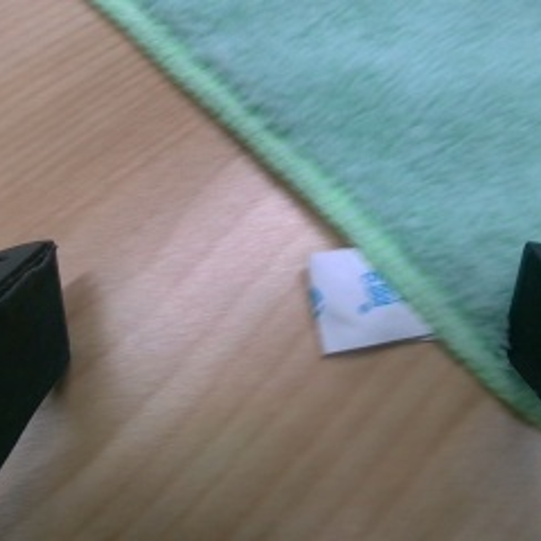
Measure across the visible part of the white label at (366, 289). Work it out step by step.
Physical span ≈ 2.0 cm
Edges: (360, 254), (376, 345)
Apparent span = √((376 − 360)² + (345 − 254)²) = 92 px
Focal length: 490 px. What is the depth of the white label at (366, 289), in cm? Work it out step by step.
Distance from the camera = focal length × physical span ÷ apparent span = 490 × 2.0 ÷ 92 = 10.7 cm
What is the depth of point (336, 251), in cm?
10.6
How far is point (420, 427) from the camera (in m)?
0.097
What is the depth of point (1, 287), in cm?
7.2
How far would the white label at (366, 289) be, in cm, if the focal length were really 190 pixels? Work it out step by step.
Distance from the camera = focal length × physical span ÷ apparent span = 190 × 2.0 ÷ 92 = 4.1 cm
